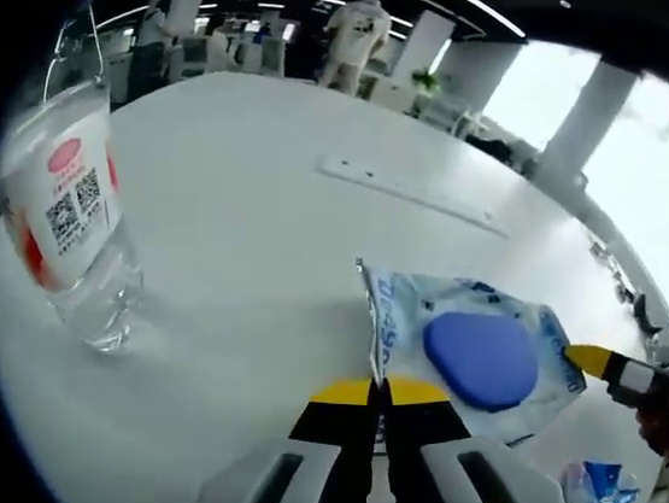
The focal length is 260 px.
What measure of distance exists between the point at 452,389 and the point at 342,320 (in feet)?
0.262

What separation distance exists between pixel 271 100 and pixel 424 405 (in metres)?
0.552

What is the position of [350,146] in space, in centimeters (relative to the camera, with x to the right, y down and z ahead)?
(2.0, -15.8, 36.3)

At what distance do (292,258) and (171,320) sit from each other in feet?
0.302

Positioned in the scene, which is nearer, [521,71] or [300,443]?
[300,443]

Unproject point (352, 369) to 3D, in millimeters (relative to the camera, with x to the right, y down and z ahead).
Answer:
(9, 65, 131)

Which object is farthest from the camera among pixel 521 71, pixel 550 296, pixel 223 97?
pixel 521 71

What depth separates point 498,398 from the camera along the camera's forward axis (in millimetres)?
116

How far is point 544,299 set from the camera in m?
0.241

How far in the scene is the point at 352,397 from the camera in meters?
0.082

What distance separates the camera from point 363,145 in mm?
383

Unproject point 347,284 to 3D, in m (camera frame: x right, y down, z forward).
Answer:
(0.009, 0.022, 0.176)

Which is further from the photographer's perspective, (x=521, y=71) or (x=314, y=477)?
(x=521, y=71)

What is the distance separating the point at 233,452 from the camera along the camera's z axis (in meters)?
0.084

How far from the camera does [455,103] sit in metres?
2.479

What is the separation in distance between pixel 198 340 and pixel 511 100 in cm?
435.0

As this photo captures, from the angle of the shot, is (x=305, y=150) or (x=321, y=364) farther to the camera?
(x=305, y=150)

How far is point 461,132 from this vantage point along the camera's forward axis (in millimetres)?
2527

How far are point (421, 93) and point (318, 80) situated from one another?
1.314 meters

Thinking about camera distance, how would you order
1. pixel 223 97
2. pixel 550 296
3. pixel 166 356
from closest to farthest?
pixel 166 356 → pixel 550 296 → pixel 223 97

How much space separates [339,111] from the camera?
50.7cm

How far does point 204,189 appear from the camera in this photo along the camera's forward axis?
0.673ft
